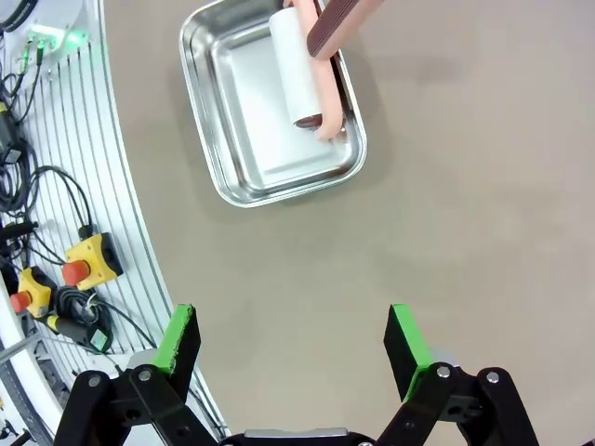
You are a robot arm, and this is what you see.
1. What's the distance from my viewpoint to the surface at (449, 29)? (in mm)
approx. 263 millimeters
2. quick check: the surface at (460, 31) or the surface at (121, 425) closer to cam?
the surface at (121, 425)
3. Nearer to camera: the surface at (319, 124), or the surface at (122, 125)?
the surface at (319, 124)
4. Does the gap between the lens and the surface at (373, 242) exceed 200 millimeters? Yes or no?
yes
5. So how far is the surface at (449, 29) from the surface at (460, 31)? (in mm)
approx. 12 millimeters
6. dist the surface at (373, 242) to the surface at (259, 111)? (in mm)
approx. 163 millimeters
